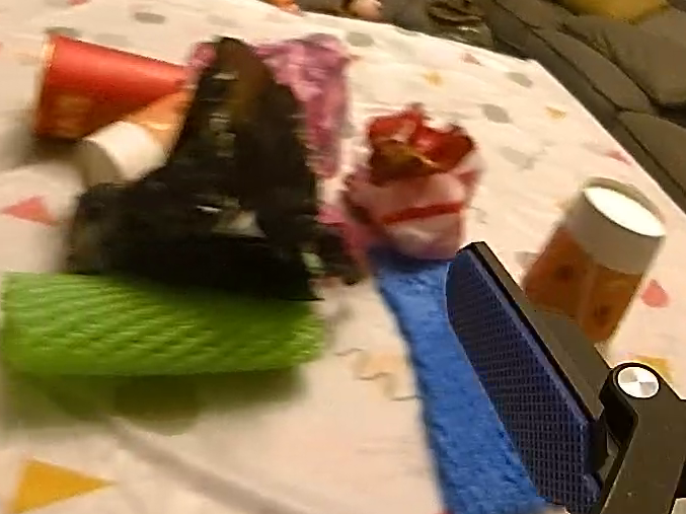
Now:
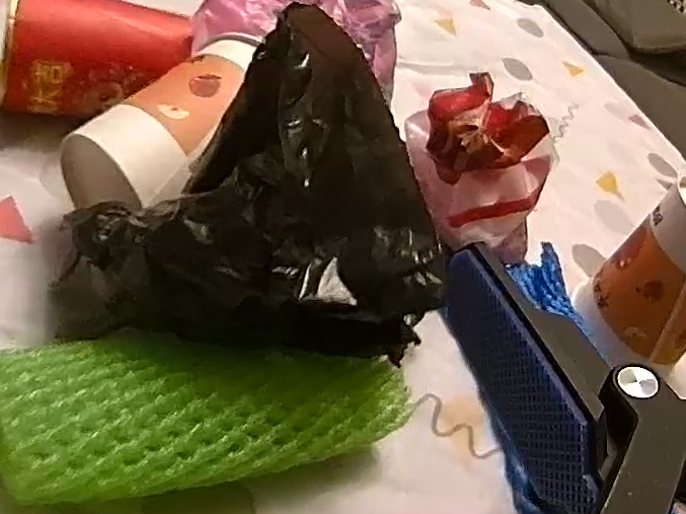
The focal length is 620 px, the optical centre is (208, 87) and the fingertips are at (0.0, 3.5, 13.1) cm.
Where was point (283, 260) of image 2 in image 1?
[207, 202]
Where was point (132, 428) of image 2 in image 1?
[107, 331]
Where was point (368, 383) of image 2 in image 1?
[288, 318]
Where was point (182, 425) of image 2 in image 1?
[143, 334]
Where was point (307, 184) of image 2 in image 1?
[227, 155]
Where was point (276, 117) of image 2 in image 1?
[205, 111]
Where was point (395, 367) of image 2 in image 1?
[315, 312]
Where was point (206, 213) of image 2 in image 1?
[159, 176]
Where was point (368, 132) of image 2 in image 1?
[276, 123]
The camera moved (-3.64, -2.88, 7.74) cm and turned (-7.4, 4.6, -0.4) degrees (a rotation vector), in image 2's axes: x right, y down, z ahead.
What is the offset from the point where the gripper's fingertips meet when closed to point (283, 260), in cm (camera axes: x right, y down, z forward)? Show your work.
In image 1: (207, 202)
Lens distortion: small
Corrected for the turn = (207, 202) rotated by (7.4, -4.6, 0.4) degrees = (157, 121)
Parallax in y = 121 - 260 = -139 px
Pixels from centre = 121 - 87 = 34 px
Depth = (focal length * move down - pixels from centre * move ahead) / parallax = (620 * (-2.88) - 34 * 7.74) / (-139) = (-1785.6 - 263.16) / (-139) = -2048.76 / (-139) = 14.7 cm
Right of the camera = (x - centre x) * depth / focal length = (283 - 208) * 14.7 / 620 = 1.8 cm
Down from the camera = (y - centre y) * depth / focal length = (260 - 87) * 14.7 / 620 = 4.1 cm
Offset = (right, down, depth) - fingertips = (1.8, 4.1, 14.7) - (0.0, 3.5, 13.1) = (1.8, 0.6, 1.6) cm
Between the fingers? maybe
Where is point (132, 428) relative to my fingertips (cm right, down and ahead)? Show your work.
In image 1: (107, 331)
Lens distortion: too large to triangulate
Depth ~ 13.5 cm
Right of the camera ~ -1.9 cm
Down from the camera ~ 8.4 cm
Offset = (right, down, depth) - fingertips = (-1.9, 8.4, 13.5) - (0.0, 3.5, 13.1) = (-1.9, 4.9, 0.4) cm
Between the fingers? no
